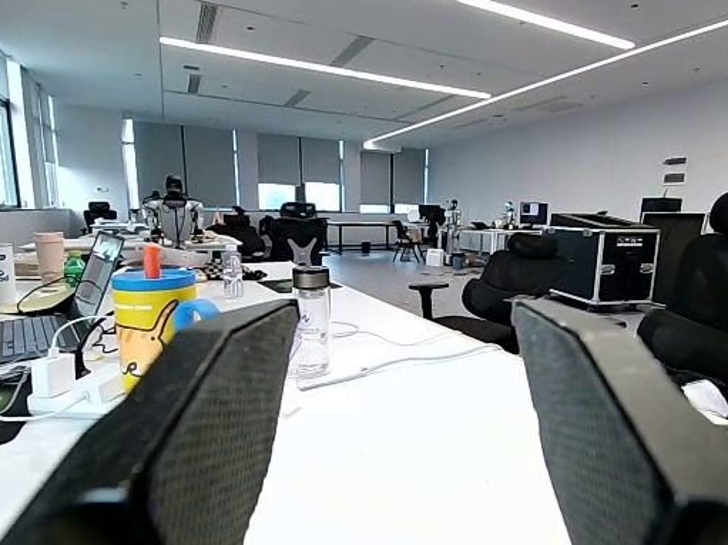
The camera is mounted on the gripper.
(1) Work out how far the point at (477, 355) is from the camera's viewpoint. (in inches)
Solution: 32.5in
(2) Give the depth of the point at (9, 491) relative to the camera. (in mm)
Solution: 449mm
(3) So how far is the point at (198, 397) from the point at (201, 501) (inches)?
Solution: 0.6in
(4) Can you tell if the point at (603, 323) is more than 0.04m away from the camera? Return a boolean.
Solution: true
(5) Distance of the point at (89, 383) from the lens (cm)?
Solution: 58.7cm
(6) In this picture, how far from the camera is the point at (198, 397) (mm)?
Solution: 63mm
